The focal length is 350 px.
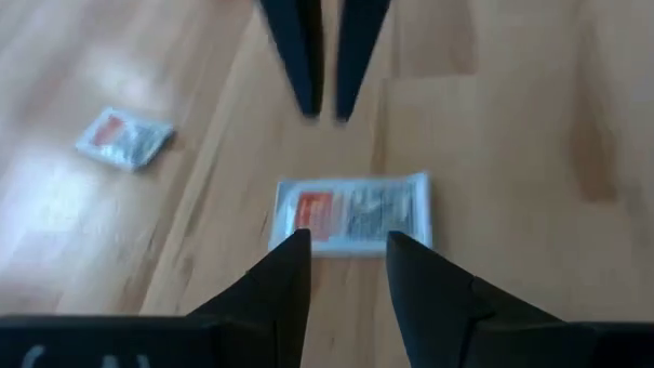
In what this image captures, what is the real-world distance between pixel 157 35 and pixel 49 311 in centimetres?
19.0

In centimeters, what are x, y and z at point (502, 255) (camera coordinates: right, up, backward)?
(6.2, -2.5, -12.3)

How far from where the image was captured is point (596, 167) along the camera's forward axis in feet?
0.44

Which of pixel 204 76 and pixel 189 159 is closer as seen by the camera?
pixel 189 159

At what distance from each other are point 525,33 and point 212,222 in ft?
0.59

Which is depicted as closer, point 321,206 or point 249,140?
point 321,206

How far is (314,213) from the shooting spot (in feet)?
0.48

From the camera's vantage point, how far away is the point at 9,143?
0.22 m

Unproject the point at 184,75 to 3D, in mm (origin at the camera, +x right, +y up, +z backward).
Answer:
(-89, 68, -217)

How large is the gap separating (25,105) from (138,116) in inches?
4.21

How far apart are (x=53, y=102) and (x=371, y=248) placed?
24.1cm

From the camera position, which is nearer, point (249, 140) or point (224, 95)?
point (249, 140)

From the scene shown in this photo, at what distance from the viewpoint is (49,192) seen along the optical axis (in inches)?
7.45

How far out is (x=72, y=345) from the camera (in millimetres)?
33

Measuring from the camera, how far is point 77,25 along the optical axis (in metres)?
0.28

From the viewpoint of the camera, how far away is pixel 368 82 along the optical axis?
0.18 m

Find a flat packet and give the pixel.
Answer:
(351, 212)

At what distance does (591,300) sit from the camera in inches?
4.37
